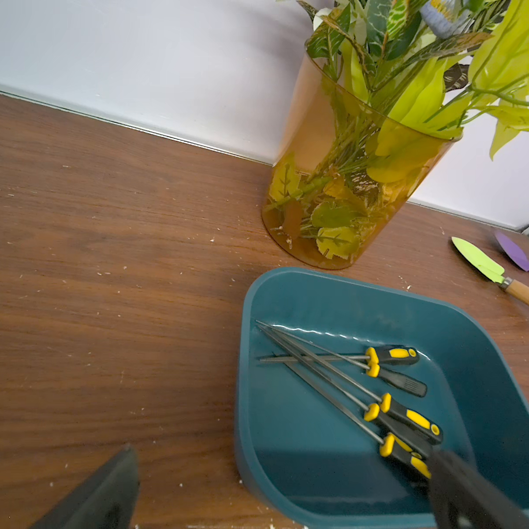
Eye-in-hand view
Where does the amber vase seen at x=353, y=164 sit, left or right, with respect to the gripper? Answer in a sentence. The amber vase seen at x=353, y=164 lies to the gripper's right.
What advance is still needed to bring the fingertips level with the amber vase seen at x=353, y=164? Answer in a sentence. Along where the gripper points, the separation between its tips and the amber vase seen at x=353, y=164 is 0.236 metres.
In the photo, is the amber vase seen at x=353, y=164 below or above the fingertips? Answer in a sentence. In the photo, the amber vase seen at x=353, y=164 is above the fingertips.
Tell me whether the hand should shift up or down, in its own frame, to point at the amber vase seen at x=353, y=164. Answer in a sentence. For pointing at the amber vase seen at x=353, y=164, the required vertical shift in the tool frame is up.
